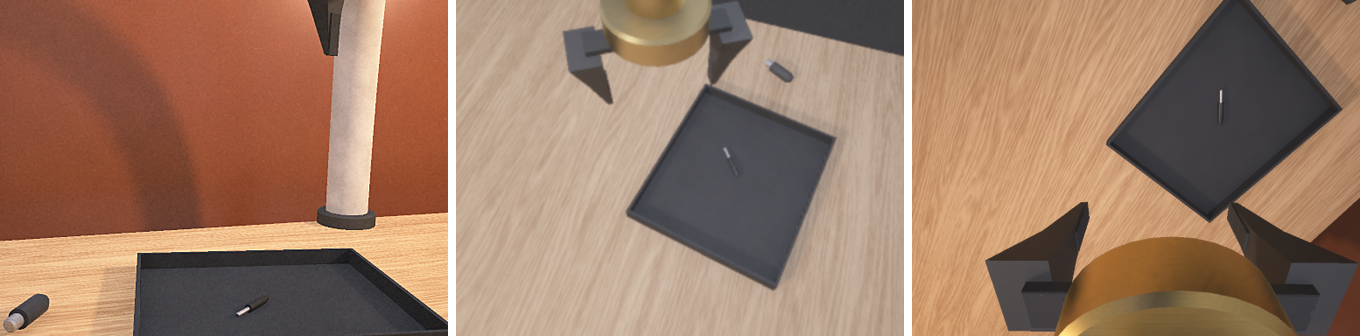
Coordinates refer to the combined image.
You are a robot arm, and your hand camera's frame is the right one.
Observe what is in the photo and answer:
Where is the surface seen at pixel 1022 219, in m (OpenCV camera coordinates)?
(-0.201, 0.092, 0.462)

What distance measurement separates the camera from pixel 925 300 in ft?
1.80

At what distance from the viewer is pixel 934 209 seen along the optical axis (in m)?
0.45

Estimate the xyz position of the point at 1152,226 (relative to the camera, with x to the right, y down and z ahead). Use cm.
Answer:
(2.9, 10.5, 46.8)

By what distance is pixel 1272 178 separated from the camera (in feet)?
1.40

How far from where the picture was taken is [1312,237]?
1.578 ft

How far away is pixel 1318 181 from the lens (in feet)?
1.41

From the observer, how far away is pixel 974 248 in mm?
489

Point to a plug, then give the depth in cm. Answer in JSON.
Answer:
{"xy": [1220, 109], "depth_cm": 36.9}

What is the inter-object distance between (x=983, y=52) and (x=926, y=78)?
0.09 metres

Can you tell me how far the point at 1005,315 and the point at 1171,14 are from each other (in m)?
0.35

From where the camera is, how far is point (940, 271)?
0.51 m

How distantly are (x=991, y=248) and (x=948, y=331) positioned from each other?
0.29m

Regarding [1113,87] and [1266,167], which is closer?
[1113,87]

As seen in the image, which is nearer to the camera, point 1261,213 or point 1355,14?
point 1355,14

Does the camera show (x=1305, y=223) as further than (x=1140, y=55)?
Yes

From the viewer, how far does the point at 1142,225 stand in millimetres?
468

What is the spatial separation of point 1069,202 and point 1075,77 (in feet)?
0.68

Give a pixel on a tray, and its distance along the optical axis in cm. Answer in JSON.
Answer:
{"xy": [1253, 111], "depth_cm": 37.8}
